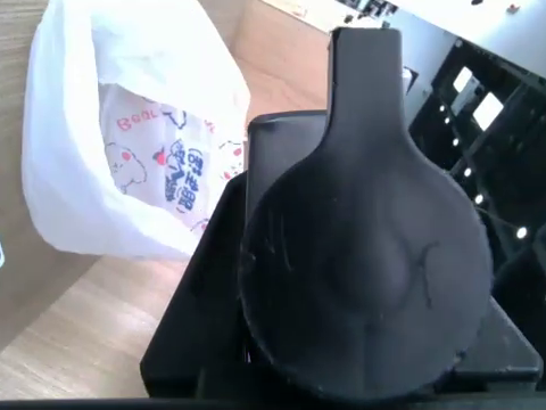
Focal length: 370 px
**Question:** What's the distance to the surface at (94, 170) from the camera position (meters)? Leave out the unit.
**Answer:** 0.302

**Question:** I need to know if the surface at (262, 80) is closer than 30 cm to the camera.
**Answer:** No.

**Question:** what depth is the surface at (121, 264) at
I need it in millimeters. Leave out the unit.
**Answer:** 632

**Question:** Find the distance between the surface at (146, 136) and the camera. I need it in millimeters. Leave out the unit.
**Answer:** 459

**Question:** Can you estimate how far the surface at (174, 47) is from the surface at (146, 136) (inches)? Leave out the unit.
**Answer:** 5.9

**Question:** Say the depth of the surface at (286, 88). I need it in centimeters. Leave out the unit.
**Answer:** 76.9

